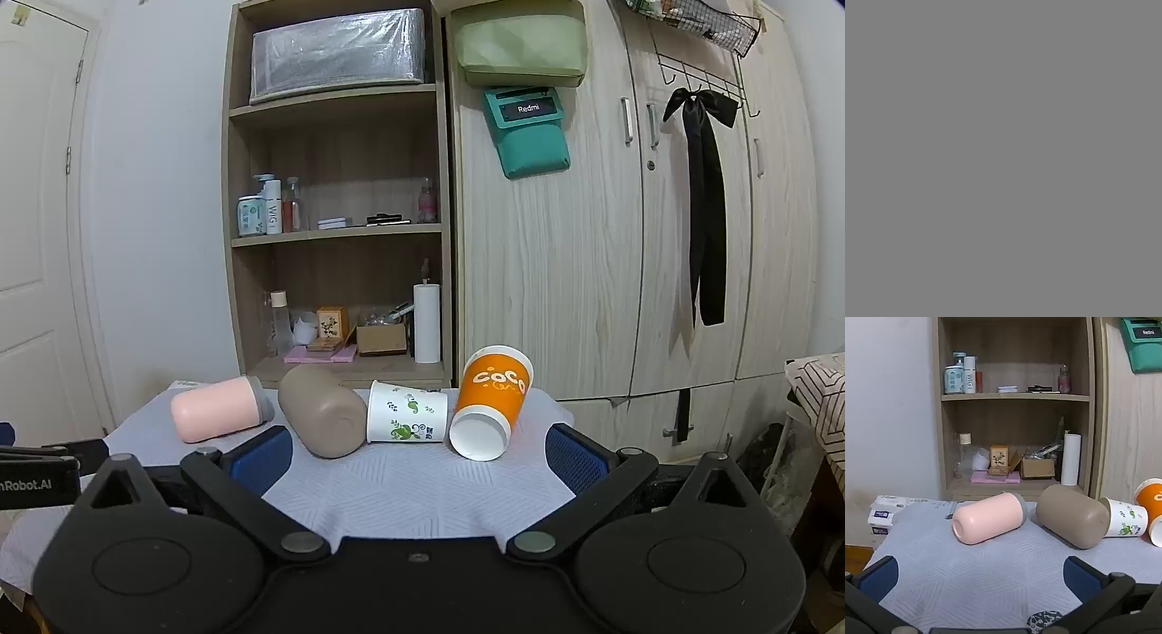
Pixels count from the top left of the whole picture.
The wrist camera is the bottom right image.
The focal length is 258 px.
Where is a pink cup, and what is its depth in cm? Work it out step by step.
Location: (989, 518)
Edge pixels: (952, 529), (1027, 507)
Apparent size = sqrt((1027 - 952)^2 + (529 - 507)^2) = 78 px
True size: about 12.5 cm
Distance from the camera = focal length * true size / apparent size = 258 * 12.5 / 78 = 41.3 cm
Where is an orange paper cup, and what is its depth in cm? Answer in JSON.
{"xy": [1160, 510], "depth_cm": 35.6}
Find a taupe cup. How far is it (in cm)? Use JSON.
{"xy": [1072, 516], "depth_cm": 35.9}
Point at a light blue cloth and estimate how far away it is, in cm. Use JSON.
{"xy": [975, 575], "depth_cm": 32.1}
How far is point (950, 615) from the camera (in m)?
0.256
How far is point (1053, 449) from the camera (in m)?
0.965
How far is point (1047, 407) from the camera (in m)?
0.972
